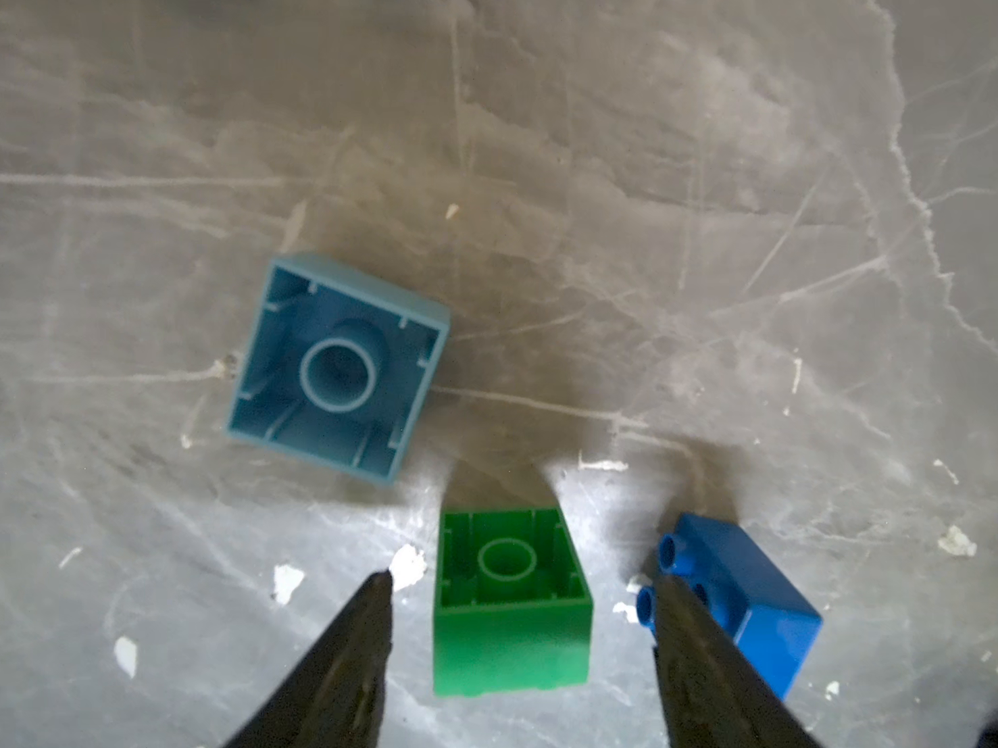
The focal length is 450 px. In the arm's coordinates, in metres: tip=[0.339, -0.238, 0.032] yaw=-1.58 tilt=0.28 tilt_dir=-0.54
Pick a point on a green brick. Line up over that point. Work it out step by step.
Green brick: at (515, 605)
Going straight down, the gripper lands at: (516, 600)
Gap right in the image ~ -0.001 m
Gap up in the image ~ 0.002 m
Image right, in the arm's axes = (cos(yaw), sin(yaw)) = (cos(-1.58), sin(-1.58)) = (-0.009, -1.000)
Image up, in the arm's axes = (-sin(yaw), cos(yaw)) = (1.000, -0.009)
Move = gap right * image right + gap up * image up = -0.001 * (-0.009, -1.000) + 0.002 * (1.000, -0.009) = (0.002, 0.001) m
Goal = tip + move = (0.339, -0.238) + (0.002, 0.001) = (0.341, -0.237) m
Distance to move = sqrt(0.002**2 + 0.001**2) = 0.002 m
Lined up before moving (within 0.02 m)? 0.002 < 0.02, so yes
